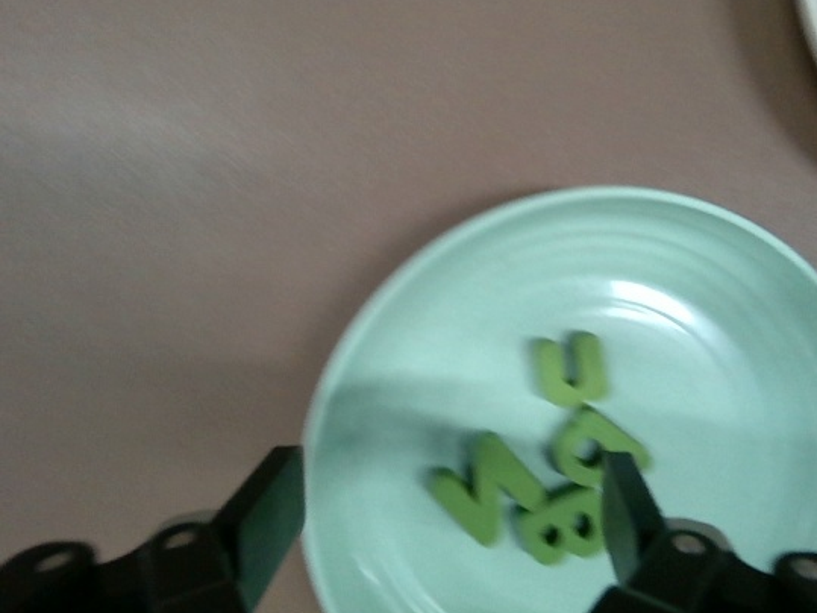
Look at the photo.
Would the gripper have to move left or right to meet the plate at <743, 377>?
Right
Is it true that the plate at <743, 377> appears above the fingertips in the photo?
Yes
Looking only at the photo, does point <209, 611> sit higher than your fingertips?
No
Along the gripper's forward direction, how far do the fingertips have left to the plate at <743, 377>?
51mm
